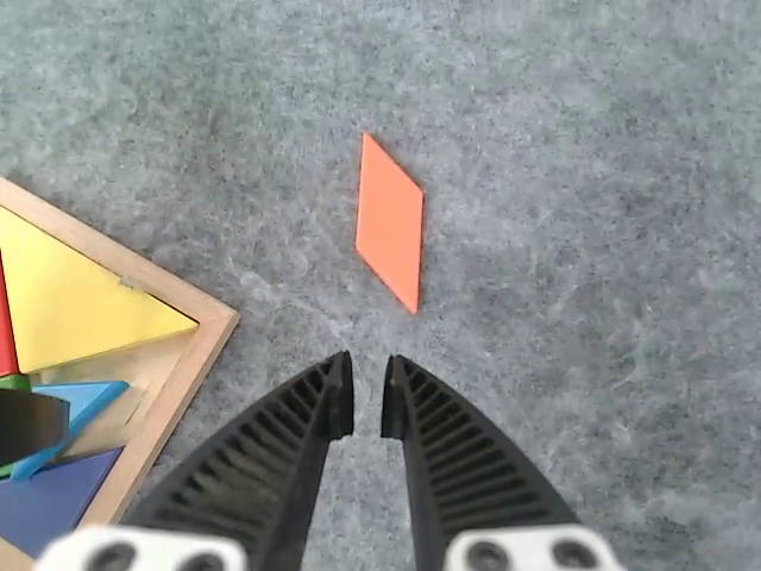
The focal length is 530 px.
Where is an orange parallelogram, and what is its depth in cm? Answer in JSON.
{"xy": [391, 223], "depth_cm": 21.1}
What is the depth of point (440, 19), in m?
0.233
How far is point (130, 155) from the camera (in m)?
0.226
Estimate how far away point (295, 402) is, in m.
0.111
